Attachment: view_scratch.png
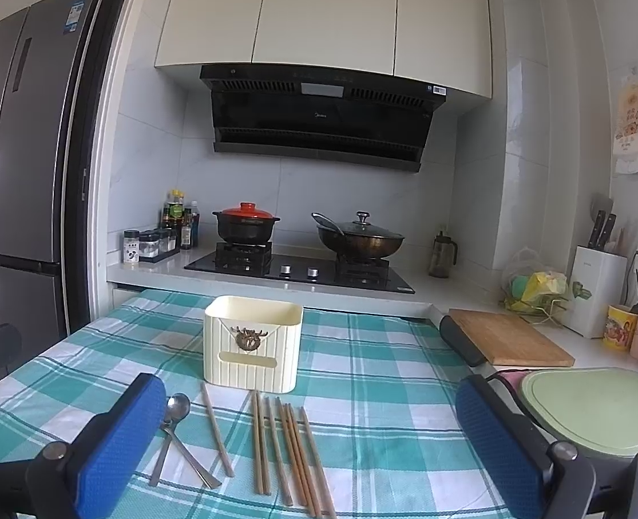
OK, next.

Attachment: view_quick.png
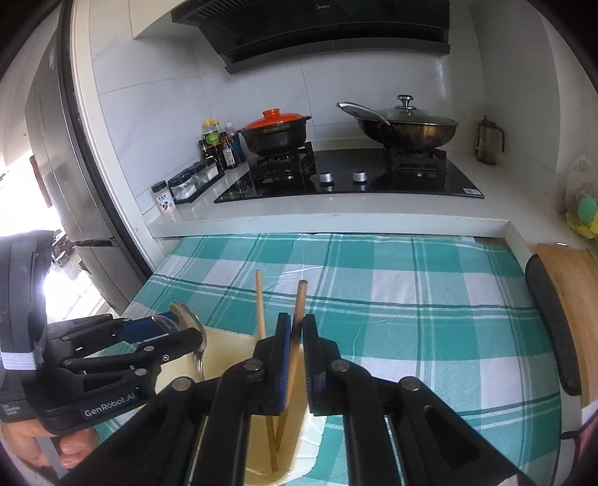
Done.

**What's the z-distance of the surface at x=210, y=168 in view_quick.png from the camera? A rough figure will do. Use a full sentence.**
The surface at x=210, y=168 in view_quick.png lies at roughly 0.8 m from the camera.

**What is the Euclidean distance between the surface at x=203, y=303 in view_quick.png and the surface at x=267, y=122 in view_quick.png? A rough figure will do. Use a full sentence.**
The surface at x=203, y=303 in view_quick.png and the surface at x=267, y=122 in view_quick.png are 0.5 m apart.

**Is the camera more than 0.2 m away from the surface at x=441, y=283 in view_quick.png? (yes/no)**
yes

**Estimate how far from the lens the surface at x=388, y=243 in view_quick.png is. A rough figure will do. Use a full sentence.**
The image puts the surface at x=388, y=243 in view_quick.png at a depth of 0.4 m.

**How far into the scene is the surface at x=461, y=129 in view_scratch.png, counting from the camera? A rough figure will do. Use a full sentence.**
Seen from the camera, the surface at x=461, y=129 in view_scratch.png lies at a depth of 1.4 m.

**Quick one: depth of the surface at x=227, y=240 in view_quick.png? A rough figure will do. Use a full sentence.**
The camera sees the surface at x=227, y=240 in view_quick.png at a depth of 0.6 m.

